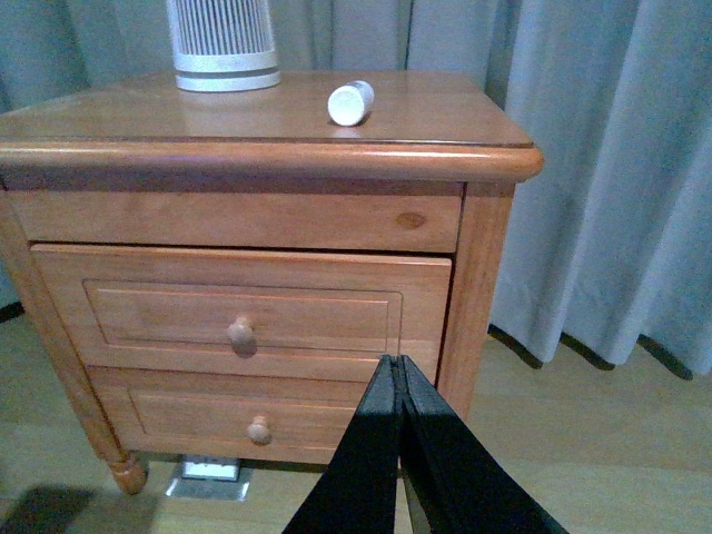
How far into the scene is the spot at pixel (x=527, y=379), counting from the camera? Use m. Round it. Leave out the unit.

0.83

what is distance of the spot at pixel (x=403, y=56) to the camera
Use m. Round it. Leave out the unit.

0.67

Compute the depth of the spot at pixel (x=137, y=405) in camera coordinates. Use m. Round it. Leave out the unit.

0.52

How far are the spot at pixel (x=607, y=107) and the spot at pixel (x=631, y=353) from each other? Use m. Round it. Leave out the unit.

0.52

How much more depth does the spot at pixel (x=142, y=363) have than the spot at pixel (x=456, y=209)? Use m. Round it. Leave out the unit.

0.12

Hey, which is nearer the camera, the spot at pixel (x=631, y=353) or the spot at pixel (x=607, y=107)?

spot at pixel (x=607, y=107)

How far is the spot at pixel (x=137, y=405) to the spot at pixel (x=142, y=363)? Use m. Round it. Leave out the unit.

0.08

